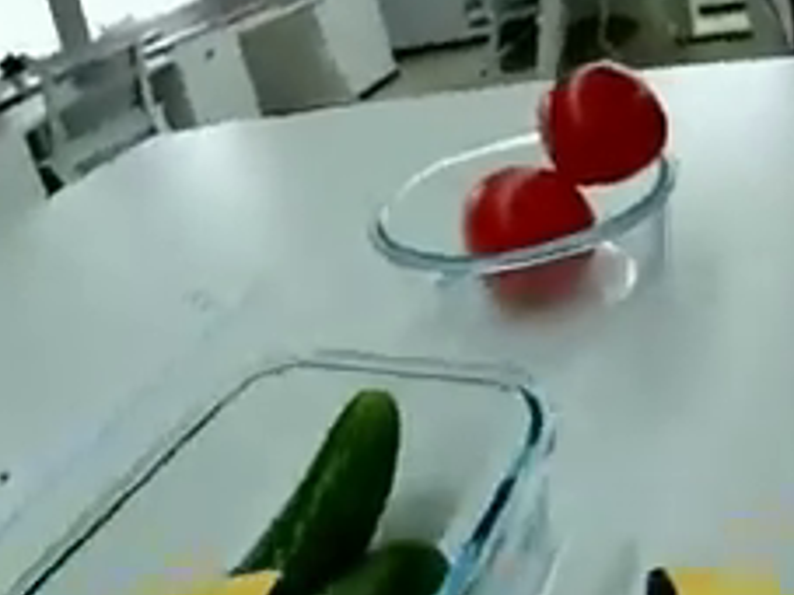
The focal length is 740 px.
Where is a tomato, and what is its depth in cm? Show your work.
Location: (603, 124)
Opposite edges: (547, 151), (656, 96)
Apparent size = sqrt((656 - 547)**2 + (151 - 96)**2) = 122 px
Real size ~ 6.6 cm
Depth = focal length * real size / apparent size = 740 * 6.6 / 122 = 40.0 cm
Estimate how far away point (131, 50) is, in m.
2.532
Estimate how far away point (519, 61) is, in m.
2.568
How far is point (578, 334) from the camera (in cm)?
37.4
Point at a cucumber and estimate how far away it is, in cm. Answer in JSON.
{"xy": [316, 537], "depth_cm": 23.0}
